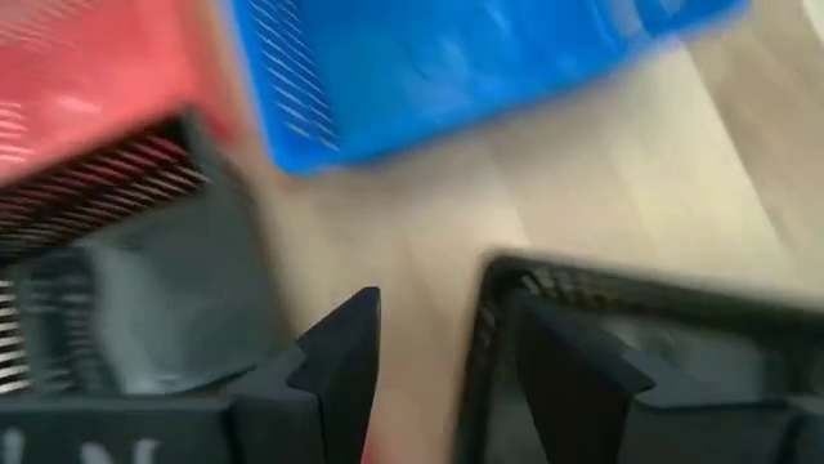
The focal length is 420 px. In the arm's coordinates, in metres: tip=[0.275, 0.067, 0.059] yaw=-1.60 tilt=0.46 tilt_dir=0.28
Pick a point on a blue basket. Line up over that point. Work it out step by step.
Blue basket: at (379, 71)
Spot straight below the gripper: (461, 289)
Offset right in the picture ≈ -0.036 m
Offset up in the picture ≈ 0.098 m
Picture right, in the arm's axes = (cos(yaw), sin(yaw)) = (cos(-1.60), sin(-1.60)) = (-0.029, -1.000)
Picture up, in the arm's axes = (-sin(yaw), cos(yaw)) = (1.000, -0.029)
Move = offset right * picture right + offset up * picture up = -0.036 * (-0.029, -1.000) + 0.098 * (1.000, -0.029) = (0.099, 0.033) m
Goal = tip + move = (0.275, 0.067) + (0.099, 0.033) = (0.374, 0.100) m
Distance to move = sqrt(0.099^2 + 0.033^2) = 0.104 m
Lined up to begin with (within 0.02 m)? 0.104 >= 0.02, so no
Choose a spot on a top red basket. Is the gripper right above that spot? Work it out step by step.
Top red basket: at (107, 65)
Spot straight below the gripper: (461, 289)
Offset right in the picture ≈ -0.175 m
Offset up in the picture ≈ 0.110 m
Picture right, in the arm's axes = (cos(yaw), sin(yaw)) = (cos(-1.60), sin(-1.60)) = (-0.029, -1.000)
Picture up, in the arm's axes = (-sin(yaw), cos(yaw)) = (1.000, -0.029)
Move = offset right * picture right + offset up * picture up = -0.175 * (-0.029, -1.000) + 0.110 * (1.000, -0.029) = (0.115, 0.172) m
Goal = tip + move = (0.275, 0.067) + (0.115, 0.172) = (0.390, 0.239) m
Distance to move = sqrt(0.115^2 + 0.172^2) = 0.207 m
Lined up (within 0.02 m)? 0.207 >= 0.02, so no
